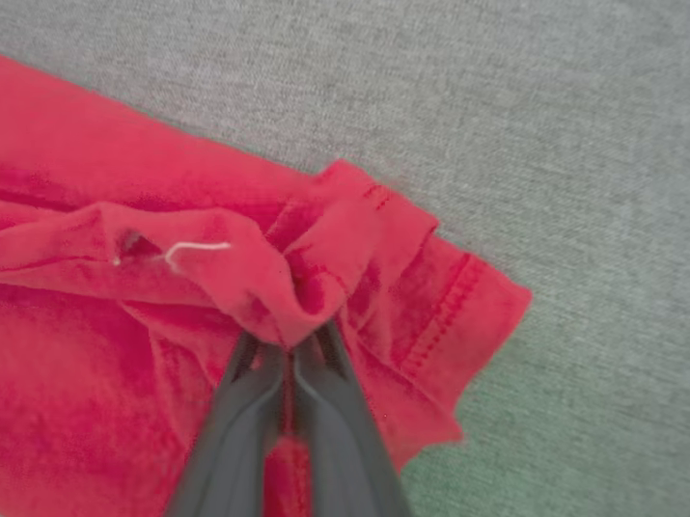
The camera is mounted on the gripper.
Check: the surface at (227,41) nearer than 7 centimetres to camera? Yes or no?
no

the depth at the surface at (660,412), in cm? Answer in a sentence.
The z-distance from the camera to the surface at (660,412) is 12.8 centimetres.

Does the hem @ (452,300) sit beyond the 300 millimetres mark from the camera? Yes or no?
no

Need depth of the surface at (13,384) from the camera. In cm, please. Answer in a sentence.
The surface at (13,384) appears at a camera distance of 11.9 centimetres.

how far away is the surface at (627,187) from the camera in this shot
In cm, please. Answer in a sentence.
The estimated depth of the surface at (627,187) from the camera is 13.4 centimetres.

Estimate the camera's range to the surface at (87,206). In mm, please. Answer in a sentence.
The surface at (87,206) appears at a camera distance of 107 millimetres.

